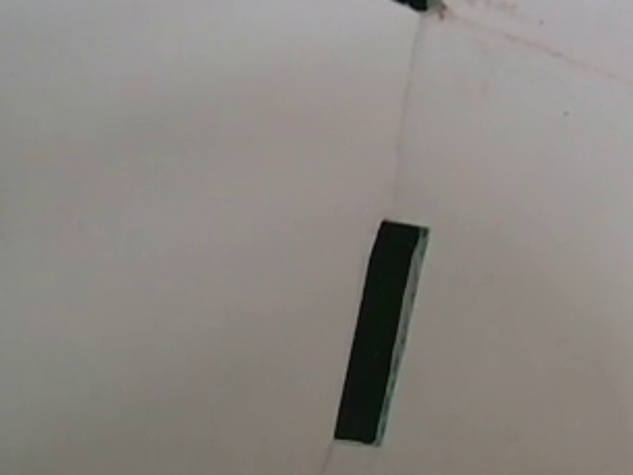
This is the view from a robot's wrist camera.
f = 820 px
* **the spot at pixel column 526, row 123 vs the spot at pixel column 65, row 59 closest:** the spot at pixel column 65, row 59
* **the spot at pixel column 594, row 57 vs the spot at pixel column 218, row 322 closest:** the spot at pixel column 218, row 322
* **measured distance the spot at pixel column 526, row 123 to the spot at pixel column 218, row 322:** 39 mm
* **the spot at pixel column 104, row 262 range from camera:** 63 mm
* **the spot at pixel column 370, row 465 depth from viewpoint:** 80 mm
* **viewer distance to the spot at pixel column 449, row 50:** 81 mm
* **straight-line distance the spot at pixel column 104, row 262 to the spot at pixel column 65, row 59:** 16 mm
